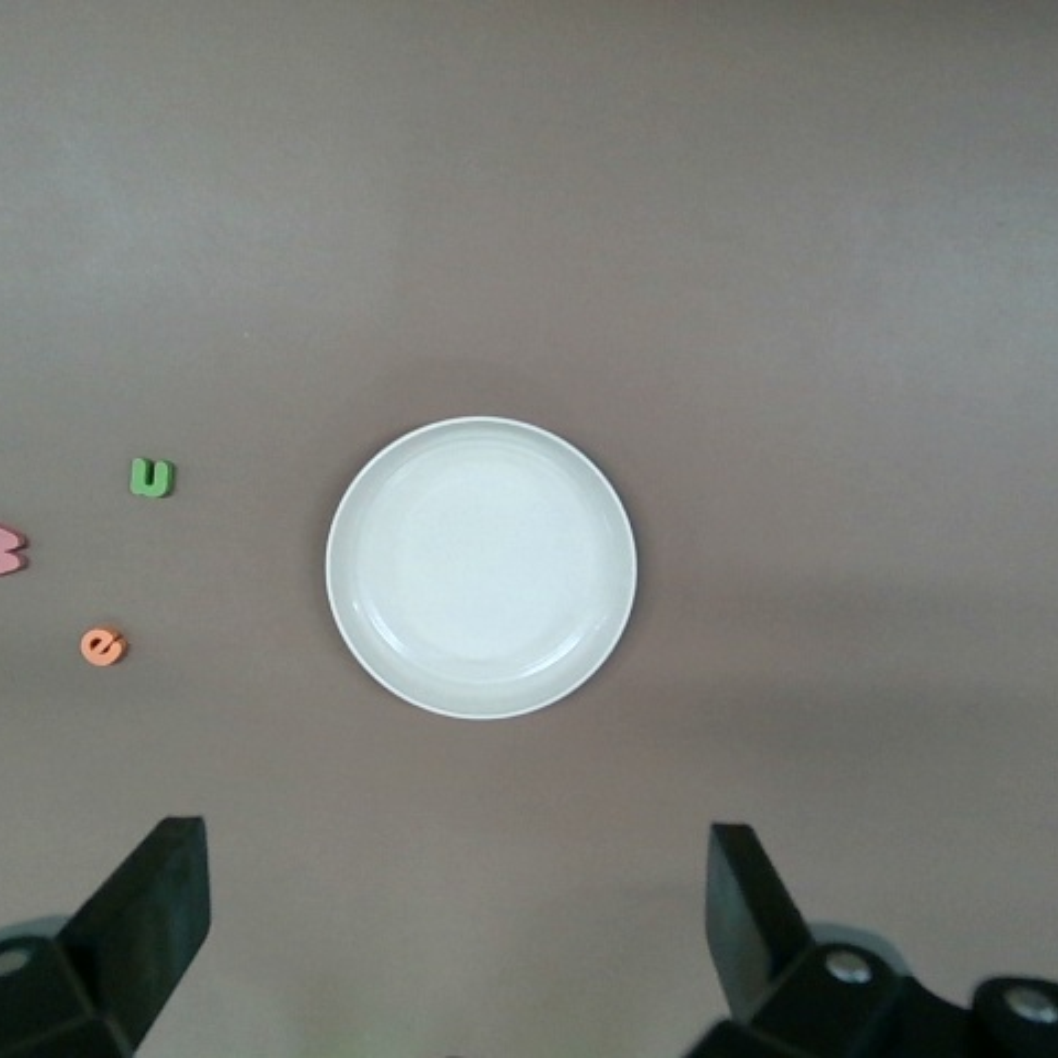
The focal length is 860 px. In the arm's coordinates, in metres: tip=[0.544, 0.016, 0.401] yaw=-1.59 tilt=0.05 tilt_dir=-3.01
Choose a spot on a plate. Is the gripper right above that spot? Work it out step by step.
Plate: at (479, 556)
Spot straight below the gripper: (494, 525)
Error right in the picture ≈ -0.010 m
Error up in the picture ≈ -0.020 m
Picture right, in the arm's axes = (cos(yaw), sin(yaw)) = (cos(-1.59), sin(-1.59)) = (-0.019, -1.000)
Picture up, in the arm's axes = (-sin(yaw), cos(yaw)) = (1.000, -0.019)
Move = error right * picture right + error up * picture up = -0.010 * (-0.019, -1.000) + (-0.020) * (1.000, -0.019) = (-0.020, 0.010) m
Goal = tip + move = (0.544, 0.016) + (-0.020, 0.010) = (0.524, 0.026) m
Length of the move = sqrt((-0.020)^2 + 0.010^2) = 0.022 m
Lined up (within 0.02 m)? 0.022 >= 0.02, so no
